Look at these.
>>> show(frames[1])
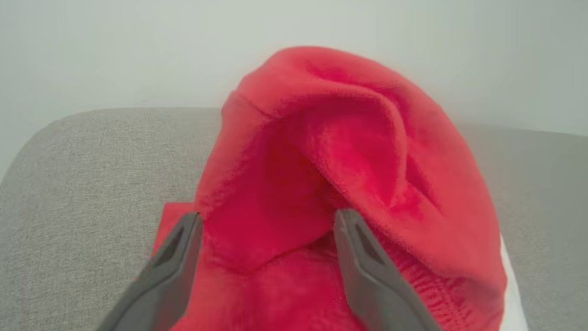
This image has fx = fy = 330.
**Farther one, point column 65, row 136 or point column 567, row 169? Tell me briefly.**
Farther: point column 567, row 169

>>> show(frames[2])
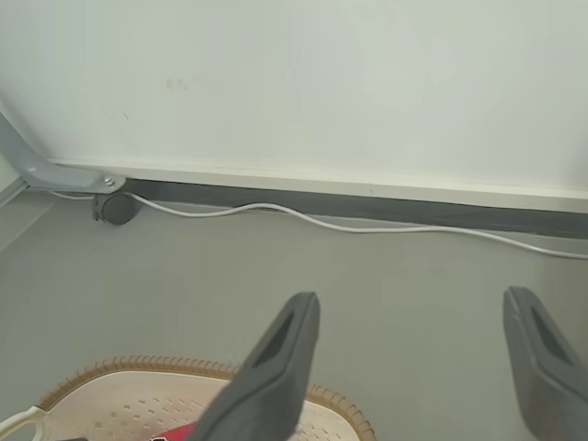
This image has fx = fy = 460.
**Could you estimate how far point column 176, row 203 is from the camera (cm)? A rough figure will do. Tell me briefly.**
90 cm from the camera.

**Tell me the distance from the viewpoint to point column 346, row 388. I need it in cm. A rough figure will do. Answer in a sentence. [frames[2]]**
Its depth is about 51 cm.

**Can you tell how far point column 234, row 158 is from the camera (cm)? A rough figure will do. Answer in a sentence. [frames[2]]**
I'd estimate 78 cm.

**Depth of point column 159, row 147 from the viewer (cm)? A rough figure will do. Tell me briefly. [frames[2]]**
Depth: 84 cm.

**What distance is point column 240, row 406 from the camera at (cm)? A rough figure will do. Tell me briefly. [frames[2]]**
Depth: 8 cm.

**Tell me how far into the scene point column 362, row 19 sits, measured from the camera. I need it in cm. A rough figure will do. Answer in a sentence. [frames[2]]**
It's about 52 cm away.

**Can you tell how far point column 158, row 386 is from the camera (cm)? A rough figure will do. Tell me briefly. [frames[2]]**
43 cm from the camera.

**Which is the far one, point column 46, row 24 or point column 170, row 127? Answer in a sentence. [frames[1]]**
I'd go with point column 46, row 24.

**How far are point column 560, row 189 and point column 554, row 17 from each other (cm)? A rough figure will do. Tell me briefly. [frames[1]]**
Straight line: 34 cm.

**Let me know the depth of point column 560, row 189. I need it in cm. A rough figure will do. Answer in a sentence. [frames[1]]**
That's 35 cm.

